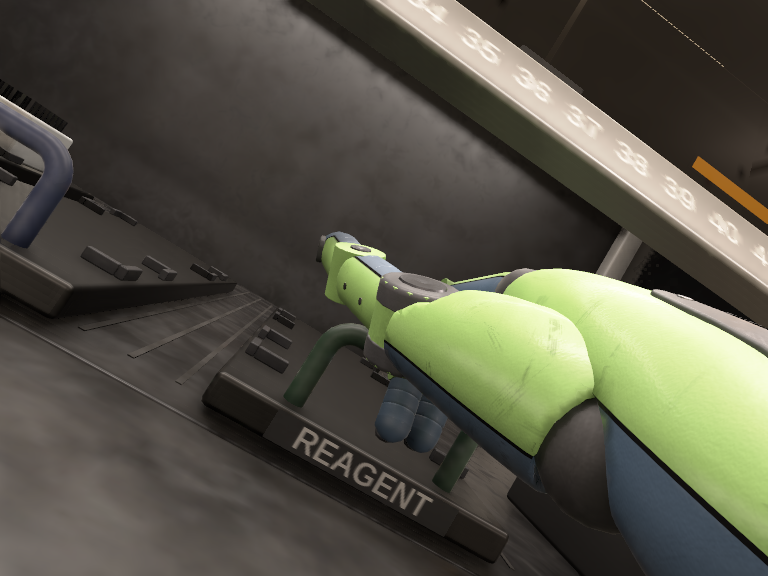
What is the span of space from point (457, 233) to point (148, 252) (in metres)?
0.671

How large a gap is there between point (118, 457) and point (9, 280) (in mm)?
99

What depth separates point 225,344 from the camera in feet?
1.109

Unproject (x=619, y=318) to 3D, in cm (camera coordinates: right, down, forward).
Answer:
(4.0, 0.5, 8.3)

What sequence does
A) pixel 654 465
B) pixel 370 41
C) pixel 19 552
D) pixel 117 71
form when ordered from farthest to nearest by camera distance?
1. pixel 117 71
2. pixel 370 41
3. pixel 19 552
4. pixel 654 465

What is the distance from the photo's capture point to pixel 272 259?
92.4 cm

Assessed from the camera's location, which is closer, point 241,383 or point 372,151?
point 241,383

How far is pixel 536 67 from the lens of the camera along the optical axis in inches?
7.69

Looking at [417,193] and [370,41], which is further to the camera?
[417,193]

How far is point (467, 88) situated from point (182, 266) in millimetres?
359

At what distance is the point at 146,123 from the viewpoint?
884mm

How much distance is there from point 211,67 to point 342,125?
0.258 metres

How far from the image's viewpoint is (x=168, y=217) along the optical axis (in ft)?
2.928

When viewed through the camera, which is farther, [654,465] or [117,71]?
[117,71]

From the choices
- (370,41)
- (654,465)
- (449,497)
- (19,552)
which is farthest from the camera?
(449,497)

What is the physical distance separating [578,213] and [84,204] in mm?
894

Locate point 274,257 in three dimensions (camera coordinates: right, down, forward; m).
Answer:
(-0.207, -0.058, 0.925)

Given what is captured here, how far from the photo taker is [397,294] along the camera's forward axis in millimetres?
112

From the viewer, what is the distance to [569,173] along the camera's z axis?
0.658 ft

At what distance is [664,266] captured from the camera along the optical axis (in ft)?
2.977

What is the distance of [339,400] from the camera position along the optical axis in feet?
0.931

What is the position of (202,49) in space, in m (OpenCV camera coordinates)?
(-0.333, -0.437, 0.898)
